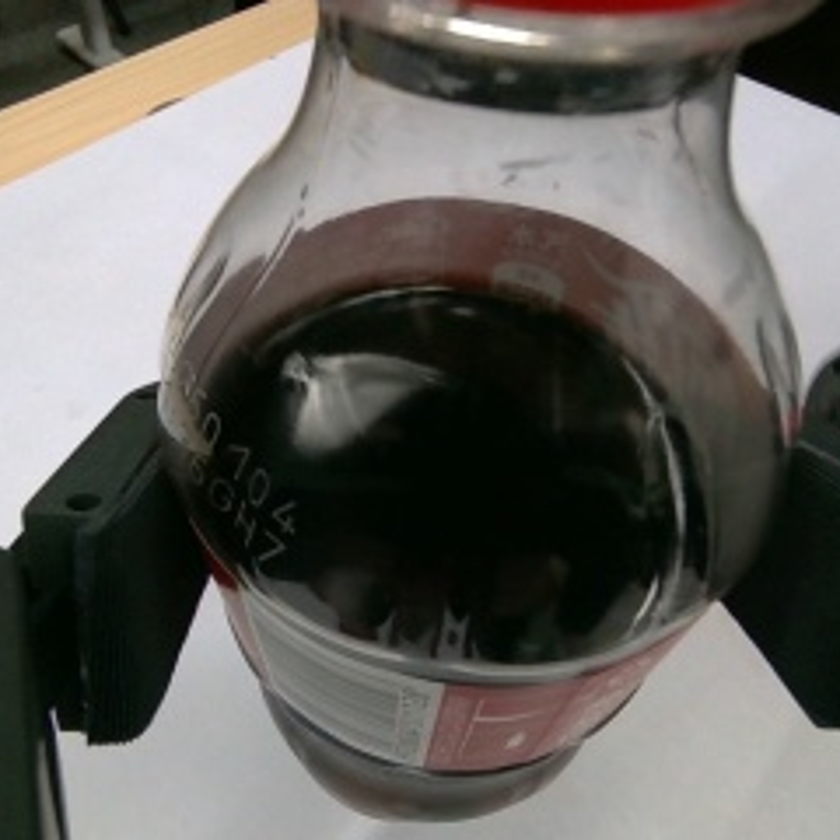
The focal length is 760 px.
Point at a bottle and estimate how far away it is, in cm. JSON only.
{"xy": [481, 390], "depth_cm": 6.8}
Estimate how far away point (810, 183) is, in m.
0.395
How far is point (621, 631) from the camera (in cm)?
7.4
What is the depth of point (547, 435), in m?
0.068
